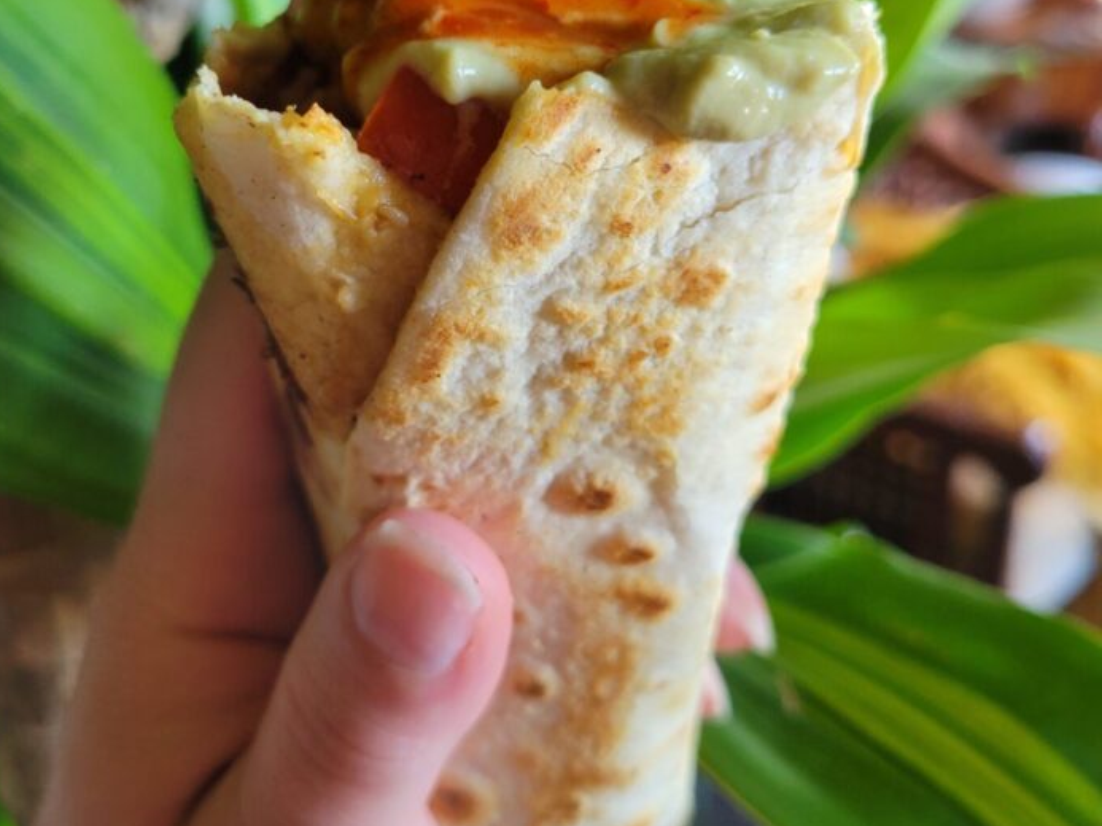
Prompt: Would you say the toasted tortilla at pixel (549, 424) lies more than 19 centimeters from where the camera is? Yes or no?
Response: yes

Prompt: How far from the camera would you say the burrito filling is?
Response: 25.6 centimeters

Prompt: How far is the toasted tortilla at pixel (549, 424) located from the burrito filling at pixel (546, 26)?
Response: 5.9 centimeters

